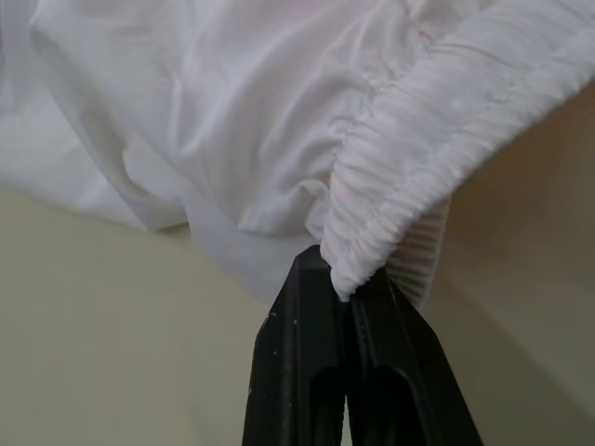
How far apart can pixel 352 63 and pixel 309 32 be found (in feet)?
0.046

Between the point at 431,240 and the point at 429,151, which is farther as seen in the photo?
the point at 431,240

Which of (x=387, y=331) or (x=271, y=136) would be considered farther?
(x=271, y=136)

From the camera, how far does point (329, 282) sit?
68 millimetres

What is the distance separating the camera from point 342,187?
70mm

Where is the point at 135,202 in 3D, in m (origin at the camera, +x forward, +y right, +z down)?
(0.151, -0.065, -0.008)

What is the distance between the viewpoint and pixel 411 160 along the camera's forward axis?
0.064 m

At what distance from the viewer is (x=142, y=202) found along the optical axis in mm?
150

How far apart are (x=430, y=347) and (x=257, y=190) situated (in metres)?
0.053

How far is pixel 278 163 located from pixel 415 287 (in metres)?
0.045

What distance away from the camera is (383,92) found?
0.068 meters

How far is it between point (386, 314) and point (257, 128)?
0.163ft

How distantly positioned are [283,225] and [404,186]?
0.125 ft

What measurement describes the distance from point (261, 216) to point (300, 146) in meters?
0.023

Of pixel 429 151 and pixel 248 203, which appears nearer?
pixel 429 151

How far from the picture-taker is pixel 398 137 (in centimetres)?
6.4

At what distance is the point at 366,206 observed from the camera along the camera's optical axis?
67 millimetres

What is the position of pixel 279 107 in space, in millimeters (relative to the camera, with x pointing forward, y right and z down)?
(81, -3, -26)

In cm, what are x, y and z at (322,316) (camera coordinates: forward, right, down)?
(6.3, 0.5, 1.6)

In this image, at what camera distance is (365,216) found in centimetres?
6.7

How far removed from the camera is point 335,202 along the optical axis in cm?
7.2
